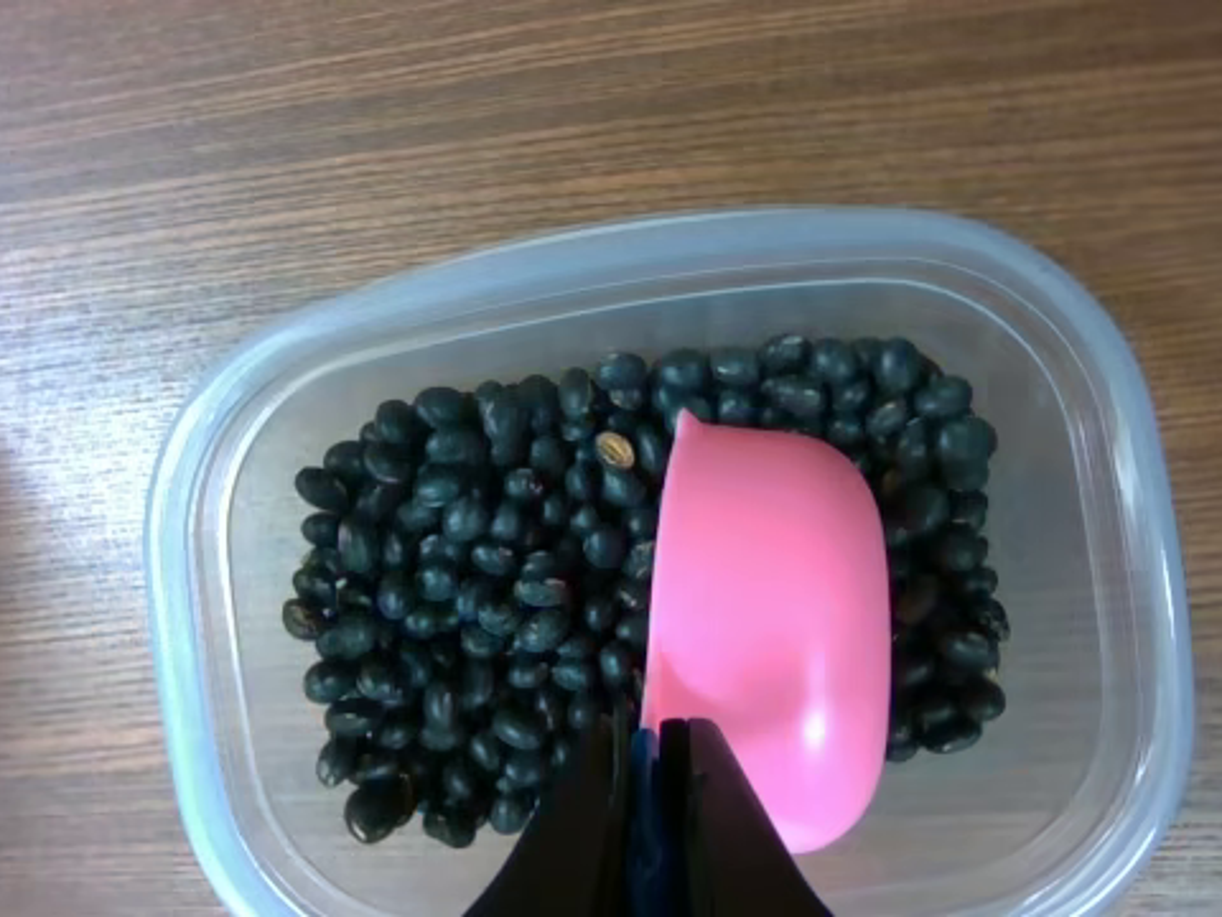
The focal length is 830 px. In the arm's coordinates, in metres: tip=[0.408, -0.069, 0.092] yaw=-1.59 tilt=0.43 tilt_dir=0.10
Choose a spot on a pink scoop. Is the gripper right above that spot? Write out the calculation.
Pink scoop: pixel (777, 678)
Spot straight below the gripper: (678, 599)
Error right in the image: about 0.017 m
Error up in the image: about 0.002 m
Image right, in the arm's axes = (cos(yaw), sin(yaw)) = (cos(-1.59), sin(-1.59)) = (-0.019, -1.000)
Image up, in the arm's axes = (-sin(yaw), cos(yaw)) = (1.000, -0.019)
Move = error right * image right + error up * image up = 0.017 * (-0.019, -1.000) + 0.002 * (1.000, -0.019) = (0.002, -0.017) m
Goal = tip + move = (0.408, -0.069) + (0.002, -0.017) = (0.410, -0.086) m
Distance to move = sqrt(0.002^2 + (-0.017)^2) = 0.017 m
Lined up (within 0.02 m)? 0.017 < 0.02, so yes
